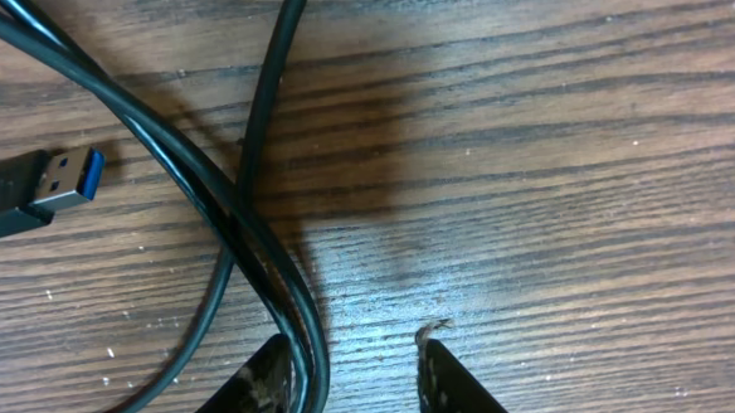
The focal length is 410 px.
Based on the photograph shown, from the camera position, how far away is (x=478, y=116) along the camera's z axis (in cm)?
9.7

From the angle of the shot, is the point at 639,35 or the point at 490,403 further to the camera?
the point at 639,35

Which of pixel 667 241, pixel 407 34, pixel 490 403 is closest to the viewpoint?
pixel 490 403

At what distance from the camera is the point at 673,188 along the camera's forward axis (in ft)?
0.34

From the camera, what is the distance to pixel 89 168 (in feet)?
0.28

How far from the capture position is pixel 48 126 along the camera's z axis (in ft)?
0.30

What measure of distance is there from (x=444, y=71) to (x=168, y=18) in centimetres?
6.1

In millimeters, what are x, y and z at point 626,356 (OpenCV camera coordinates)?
(78, 45, 123)

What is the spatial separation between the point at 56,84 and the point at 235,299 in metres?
0.07

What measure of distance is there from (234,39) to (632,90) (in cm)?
9.2

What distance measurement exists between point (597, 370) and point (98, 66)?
156 millimetres

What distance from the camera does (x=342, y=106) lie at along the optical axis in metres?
0.09

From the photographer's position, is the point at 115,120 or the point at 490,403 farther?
the point at 115,120

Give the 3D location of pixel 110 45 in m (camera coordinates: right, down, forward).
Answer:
(-0.056, -0.035, 0.088)

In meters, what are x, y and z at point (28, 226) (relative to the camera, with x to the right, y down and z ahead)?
(-0.074, 0.004, 0.087)

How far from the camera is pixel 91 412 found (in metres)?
0.12

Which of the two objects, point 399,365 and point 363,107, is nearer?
point 363,107

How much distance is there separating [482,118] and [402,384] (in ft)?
0.26

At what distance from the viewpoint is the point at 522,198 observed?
0.10 meters

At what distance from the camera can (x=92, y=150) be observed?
8.7 cm

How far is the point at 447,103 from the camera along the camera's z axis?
0.10m

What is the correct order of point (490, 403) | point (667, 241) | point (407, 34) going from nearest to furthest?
point (490, 403) → point (407, 34) → point (667, 241)

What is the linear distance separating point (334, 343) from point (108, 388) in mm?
69
